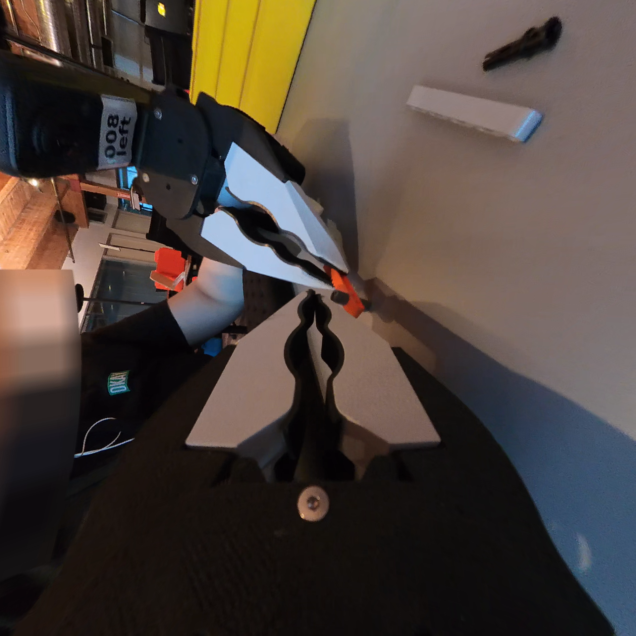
- Need depth of the point at 153,605 from the camera. Measure in cm. No need to be exact. Just the number.
= 4
- Which of the point at 604,280 and the point at 86,51 is at the greater distance from the camera?
= point at 86,51
- Please identify which of the point at 572,140 and the point at 288,215 is nearest the camera.
= point at 572,140
- How much is the distance from the point at 288,215 to the point at 6,225 (cm)? No need to be exact. Just the number.
= 697
- How far away from the viewer does the point at 615,200 sit (cm)? No need to be exact. Just the number.
= 7
- Along the viewing direction, how far away is the point at 6,225 (cm)? No need to be exact. Just the number.
= 450
- I need the actual distance from the point at 86,51 to the point at 572,140, not the on-screen one. Measure in cm. No need to be exact. Just the number.
= 743
- How far do you reckon the point at 615,200 is from the point at 153,605 (cm)? No need to be exact. Just the number.
= 13
